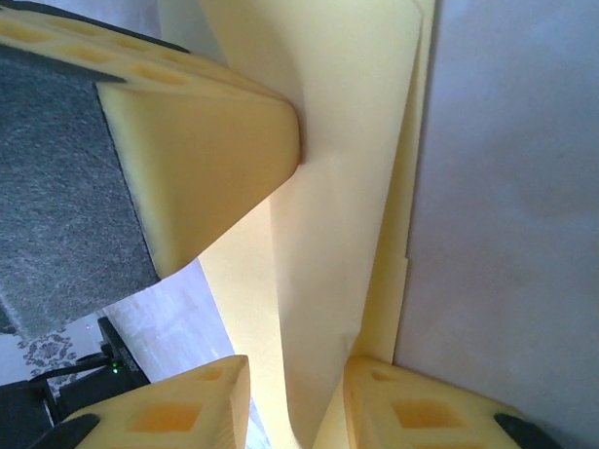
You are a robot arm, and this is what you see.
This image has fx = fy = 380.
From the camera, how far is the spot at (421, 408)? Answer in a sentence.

It's 3 in away.

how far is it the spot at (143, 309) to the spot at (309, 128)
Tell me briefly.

~9 in

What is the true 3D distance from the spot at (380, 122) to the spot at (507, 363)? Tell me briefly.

Close to 2 in.

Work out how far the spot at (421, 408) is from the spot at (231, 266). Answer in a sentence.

That's roughly 3 in.

